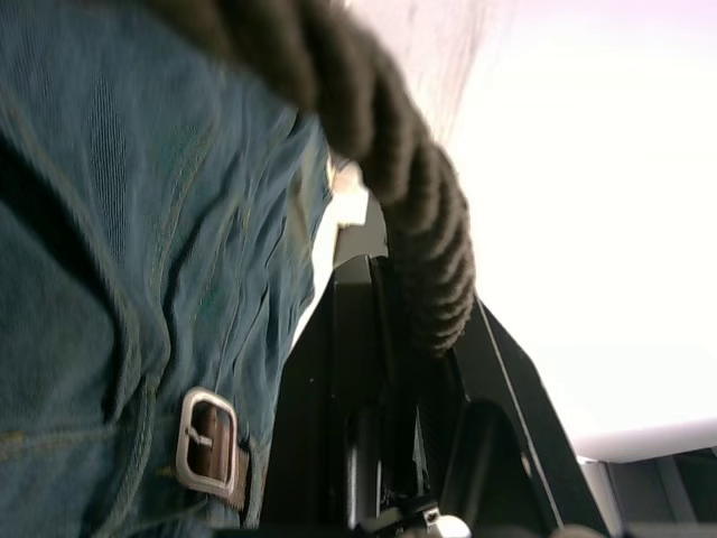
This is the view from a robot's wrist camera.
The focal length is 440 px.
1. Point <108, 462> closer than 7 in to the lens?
yes
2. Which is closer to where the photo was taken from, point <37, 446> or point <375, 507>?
point <375, 507>
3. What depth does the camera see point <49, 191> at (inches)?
4.2 in
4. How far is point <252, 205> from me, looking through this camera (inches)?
9.7 in
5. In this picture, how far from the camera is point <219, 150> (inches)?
7.9 in
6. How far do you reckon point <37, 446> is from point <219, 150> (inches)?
5.2 in
